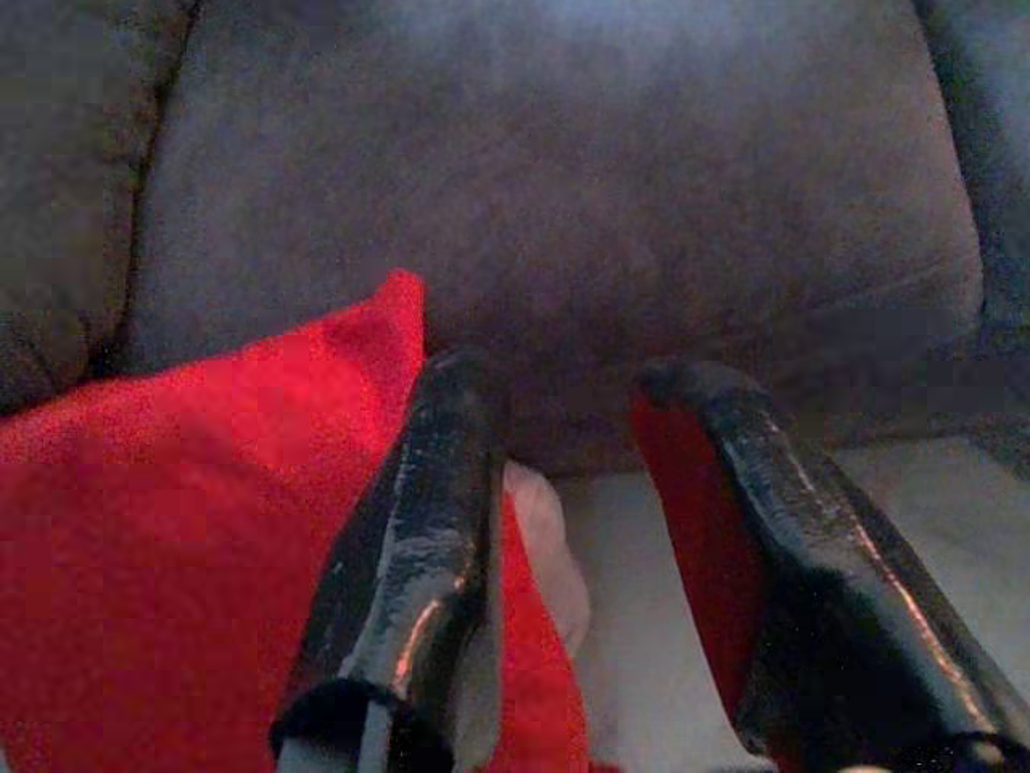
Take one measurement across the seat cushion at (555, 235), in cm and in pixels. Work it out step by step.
True size ~ 46.1 cm
Edge pixels: (140, 235), (974, 235)
Size in the image = 974 - 140 = 834 px
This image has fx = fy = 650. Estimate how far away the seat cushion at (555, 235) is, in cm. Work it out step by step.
Distance = focal length * true size / size in the image = 650 * 46.1 / 834 = 35.9 cm
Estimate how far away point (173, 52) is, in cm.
42.2
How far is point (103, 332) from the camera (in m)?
0.339
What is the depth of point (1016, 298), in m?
0.342
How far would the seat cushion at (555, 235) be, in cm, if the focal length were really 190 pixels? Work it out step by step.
Distance = focal length * true size / size in the image = 190 * 46.1 / 834 = 10.5 cm
